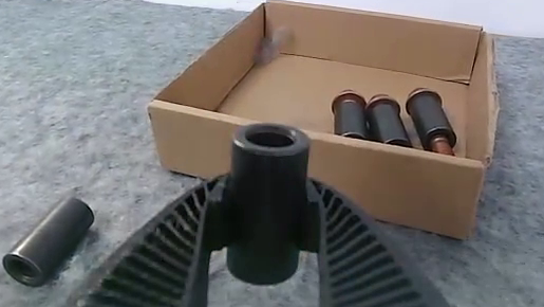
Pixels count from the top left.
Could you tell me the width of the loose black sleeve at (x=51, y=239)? 1.8 centimetres
